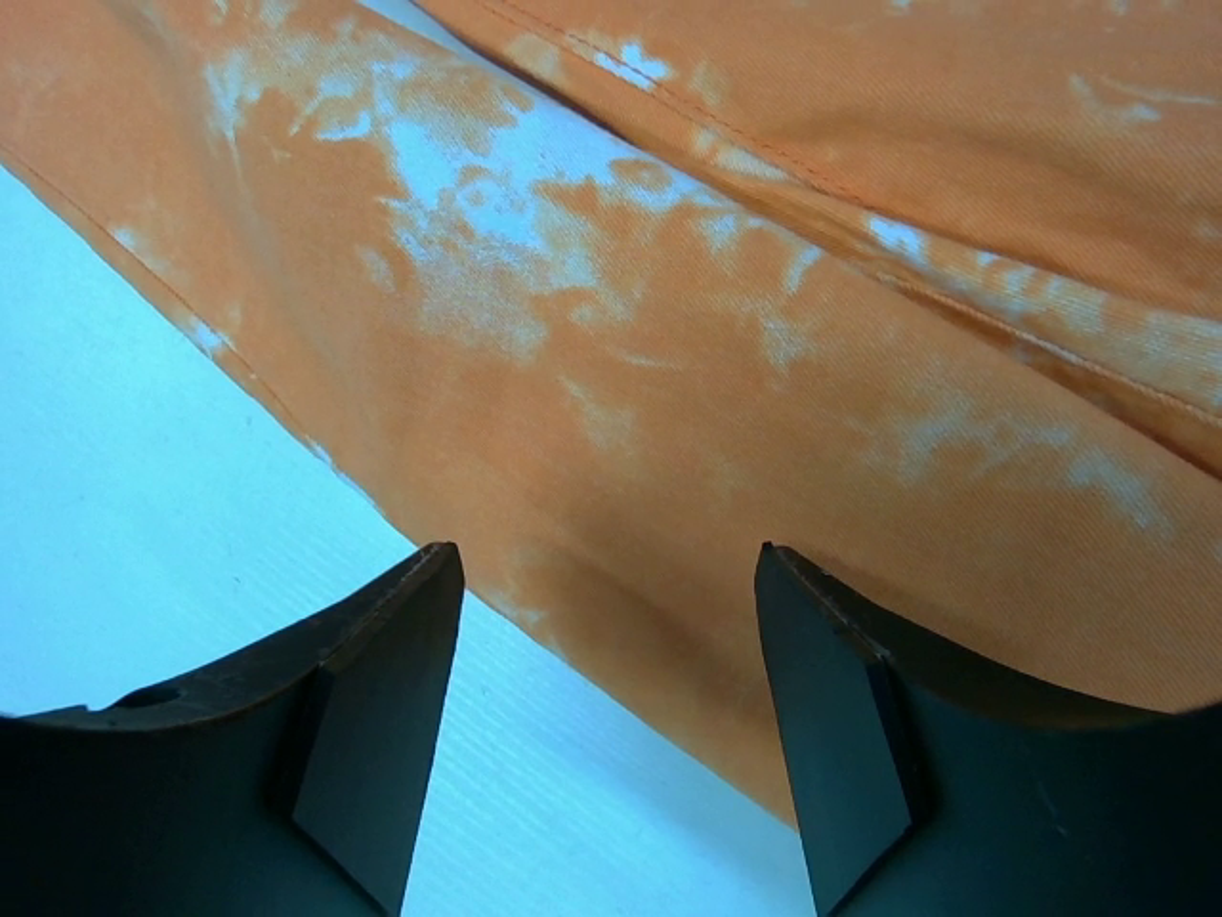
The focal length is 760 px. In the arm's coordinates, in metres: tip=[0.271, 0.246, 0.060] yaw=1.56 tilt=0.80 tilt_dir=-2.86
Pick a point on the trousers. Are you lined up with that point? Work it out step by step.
Trousers: at (669, 287)
Spot straight below the gripper: (639, 534)
Error right in the image ≈ 0.008 m
Error up in the image ≈ 0.055 m
Image right, in the arm's axes = (cos(yaw), sin(yaw)) = (cos(1.56), sin(1.56)) = (0.011, 1.000)
Image up, in the arm's axes = (-sin(yaw), cos(yaw)) = (-1.000, 0.011)
Move = error right * image right + error up * image up = 0.008 * (0.011, 1.000) + 0.055 * (-1.000, 0.011) = (-0.055, 0.009) m
Target = tip + move = (0.271, 0.246) + (-0.055, 0.009) = (0.216, 0.255) m
Length of the move = sqrt((-0.055)^2 + 0.009^2) = 0.056 m
Lined up (within 0.02 m)? 0.056 >= 0.02, so no
